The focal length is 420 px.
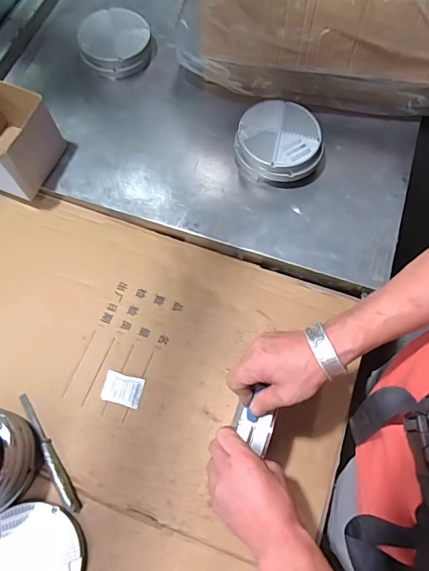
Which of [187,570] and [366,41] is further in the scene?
[366,41]

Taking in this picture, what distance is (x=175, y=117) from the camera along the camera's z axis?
777 millimetres

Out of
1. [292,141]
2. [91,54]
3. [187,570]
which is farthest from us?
[91,54]

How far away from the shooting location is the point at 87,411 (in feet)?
2.01

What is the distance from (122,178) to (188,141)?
0.14 meters

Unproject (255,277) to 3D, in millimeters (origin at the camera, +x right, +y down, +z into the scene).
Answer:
(67, -14, 693)

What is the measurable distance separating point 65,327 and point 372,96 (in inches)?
25.94

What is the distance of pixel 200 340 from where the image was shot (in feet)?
2.16

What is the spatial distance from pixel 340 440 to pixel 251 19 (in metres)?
0.64

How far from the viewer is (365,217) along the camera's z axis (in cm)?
70.3

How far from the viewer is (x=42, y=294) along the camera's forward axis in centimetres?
67.6

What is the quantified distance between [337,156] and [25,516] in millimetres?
732

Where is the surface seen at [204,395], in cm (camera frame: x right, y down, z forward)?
(-1.4, 16.3, 62.9)

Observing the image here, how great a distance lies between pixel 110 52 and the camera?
2.509ft

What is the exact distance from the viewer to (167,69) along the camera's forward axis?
2.642 ft

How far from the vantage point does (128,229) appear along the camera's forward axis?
2.375 ft

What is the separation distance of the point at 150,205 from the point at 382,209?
392 mm

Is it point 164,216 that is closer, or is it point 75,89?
point 164,216

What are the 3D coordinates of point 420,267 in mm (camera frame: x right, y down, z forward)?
(200, -18, 406)

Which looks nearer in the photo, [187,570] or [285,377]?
[285,377]

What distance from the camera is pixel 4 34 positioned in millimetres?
786

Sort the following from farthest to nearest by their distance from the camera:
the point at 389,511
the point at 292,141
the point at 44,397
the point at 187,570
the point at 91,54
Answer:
the point at 91,54 > the point at 292,141 > the point at 44,397 > the point at 187,570 > the point at 389,511

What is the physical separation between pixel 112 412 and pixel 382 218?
527 mm
